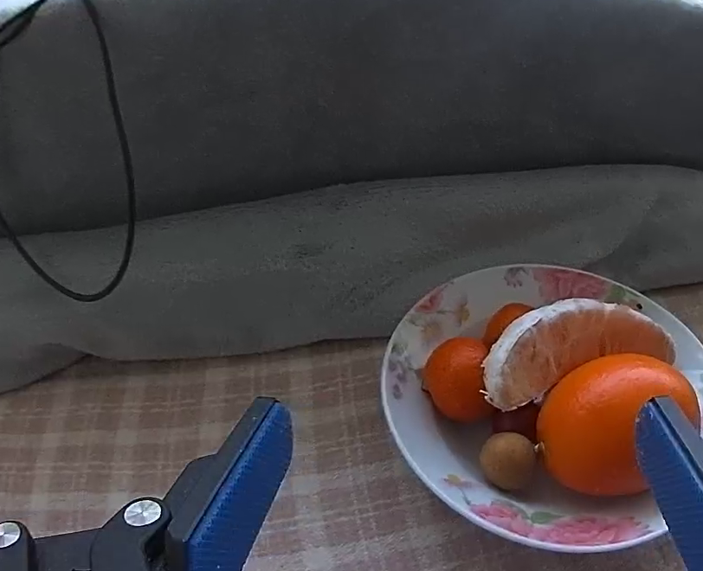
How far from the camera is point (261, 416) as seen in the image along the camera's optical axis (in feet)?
0.365

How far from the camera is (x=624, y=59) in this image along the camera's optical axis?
276 millimetres

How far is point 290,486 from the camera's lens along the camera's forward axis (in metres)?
0.243

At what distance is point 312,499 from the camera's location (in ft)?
0.779

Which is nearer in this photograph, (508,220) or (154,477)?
(154,477)

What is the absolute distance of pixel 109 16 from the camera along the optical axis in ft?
0.743

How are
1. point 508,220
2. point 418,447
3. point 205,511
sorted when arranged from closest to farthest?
1. point 205,511
2. point 418,447
3. point 508,220

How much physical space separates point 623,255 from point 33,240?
374mm

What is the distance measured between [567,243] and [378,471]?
18.1 cm

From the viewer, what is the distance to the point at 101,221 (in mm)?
295

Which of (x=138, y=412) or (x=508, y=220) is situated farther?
(x=508, y=220)

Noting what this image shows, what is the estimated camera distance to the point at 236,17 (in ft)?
0.783

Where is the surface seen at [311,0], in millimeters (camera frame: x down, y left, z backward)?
(-140, 26, -239)

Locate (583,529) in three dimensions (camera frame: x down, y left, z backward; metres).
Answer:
(0.103, -0.090, -0.188)

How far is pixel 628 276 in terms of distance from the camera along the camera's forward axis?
0.324 meters

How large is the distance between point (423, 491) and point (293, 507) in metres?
0.062

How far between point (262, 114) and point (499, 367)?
17.7cm

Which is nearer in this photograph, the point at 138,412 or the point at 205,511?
the point at 205,511

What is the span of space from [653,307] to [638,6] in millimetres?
187

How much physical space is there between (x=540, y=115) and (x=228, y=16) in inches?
7.46

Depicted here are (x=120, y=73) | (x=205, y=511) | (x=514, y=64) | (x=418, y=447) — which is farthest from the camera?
(x=514, y=64)

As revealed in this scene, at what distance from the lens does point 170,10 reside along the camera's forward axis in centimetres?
23.0

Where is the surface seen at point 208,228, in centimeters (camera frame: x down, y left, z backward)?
(-3.0, 7.9, -28.3)
